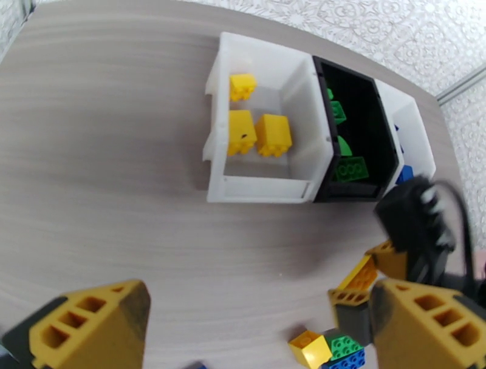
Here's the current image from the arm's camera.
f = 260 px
Determine whether a 5 in forward translation of the gripper moves the fingertips beyond the point level with the black open-top plastic bin at [355, 193]. Return a boolean.
=> false
which way does the black open-top plastic bin at [355, 193] need to move to get to the white open-top plastic bin at [261, 189]? left or right?
=> left
Is a 4.6 in forward movement of the gripper going to undershoot the white open-top plastic bin at [261, 189] with the fingertips? Return a boolean.
=> true
